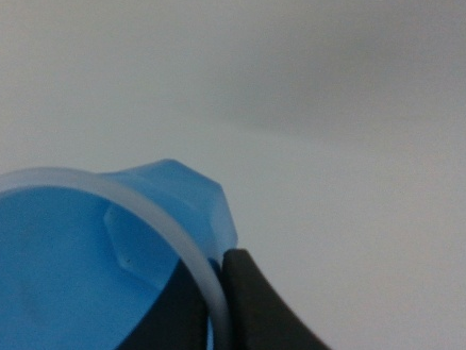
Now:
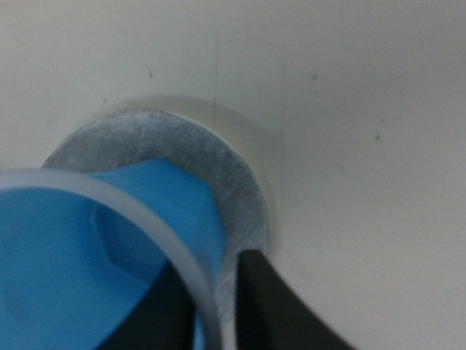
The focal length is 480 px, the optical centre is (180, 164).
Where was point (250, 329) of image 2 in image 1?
on the gripper
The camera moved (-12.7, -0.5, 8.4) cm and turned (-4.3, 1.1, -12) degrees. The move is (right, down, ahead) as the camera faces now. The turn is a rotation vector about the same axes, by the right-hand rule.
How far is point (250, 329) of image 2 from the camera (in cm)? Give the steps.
Match in image 1: it moves with the camera, so can't triangulate
Depth ≈ 9.6 cm
